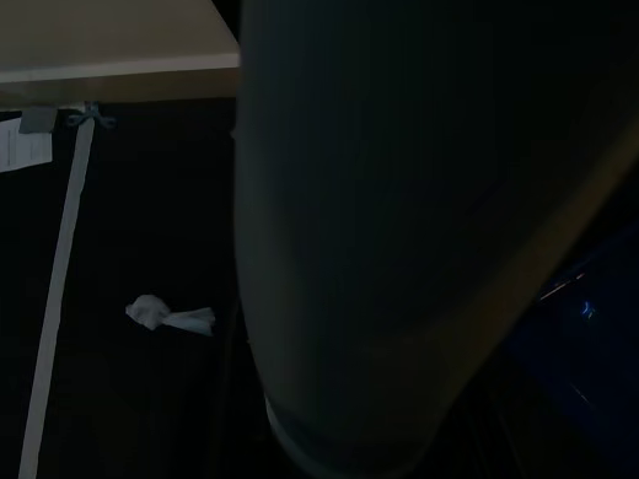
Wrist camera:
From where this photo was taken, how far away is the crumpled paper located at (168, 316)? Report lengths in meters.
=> 0.698 m
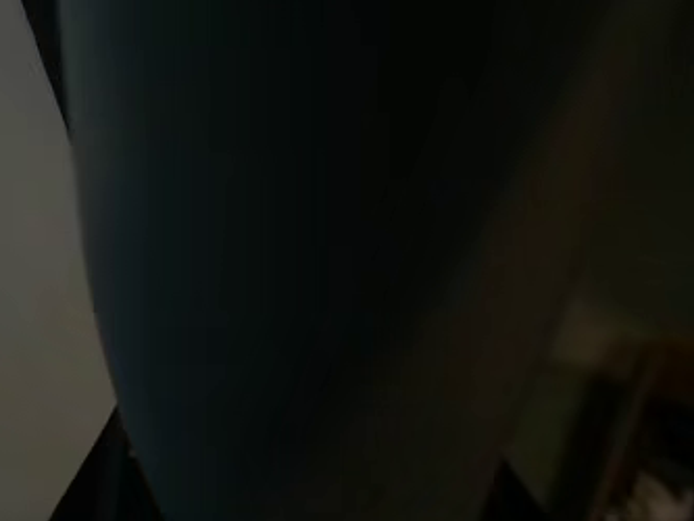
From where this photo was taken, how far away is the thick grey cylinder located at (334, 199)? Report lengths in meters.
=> 0.051 m
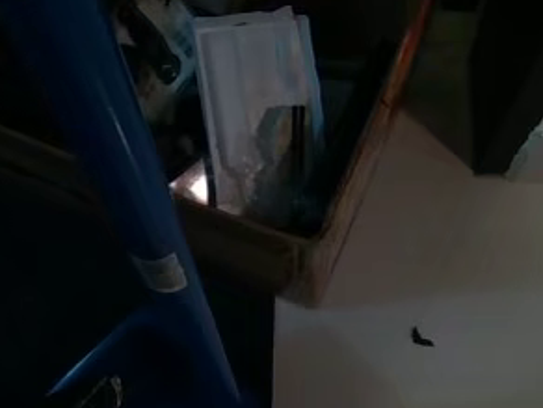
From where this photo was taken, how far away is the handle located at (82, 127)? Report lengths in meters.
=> 0.157 m
